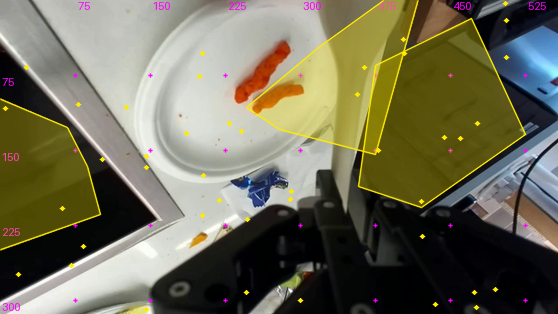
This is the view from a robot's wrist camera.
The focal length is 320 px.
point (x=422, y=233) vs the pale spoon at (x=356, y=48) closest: point (x=422, y=233)
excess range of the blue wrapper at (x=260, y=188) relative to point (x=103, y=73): 13 centimeters
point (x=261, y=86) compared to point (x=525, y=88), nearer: point (x=261, y=86)
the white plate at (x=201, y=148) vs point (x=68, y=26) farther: the white plate at (x=201, y=148)
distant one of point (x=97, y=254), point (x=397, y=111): point (x=397, y=111)
